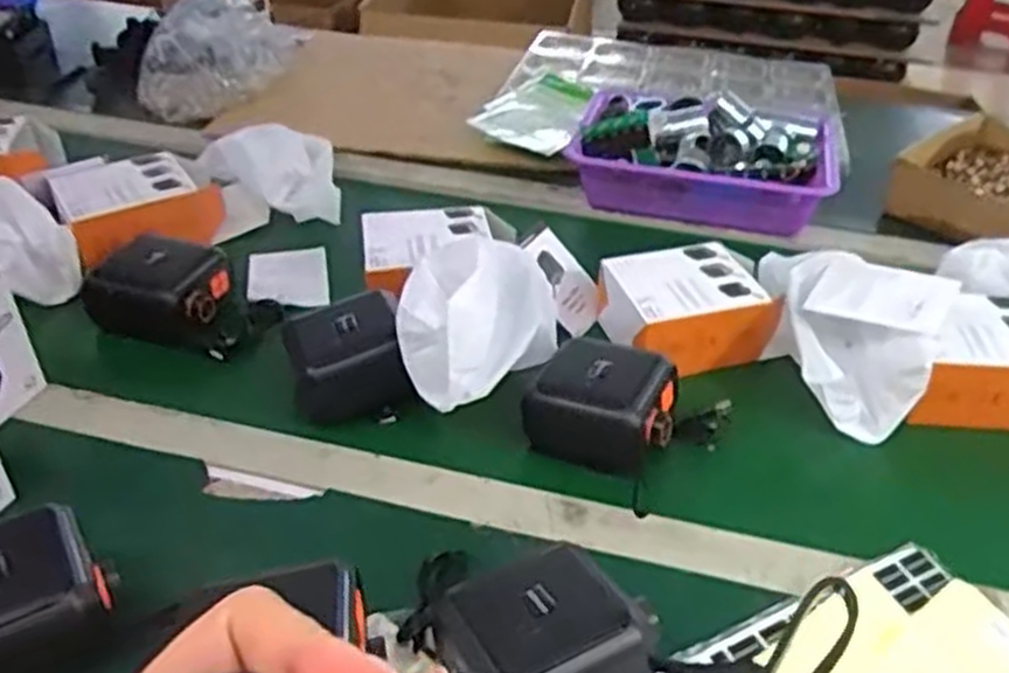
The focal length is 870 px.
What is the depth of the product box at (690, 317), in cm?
73.9
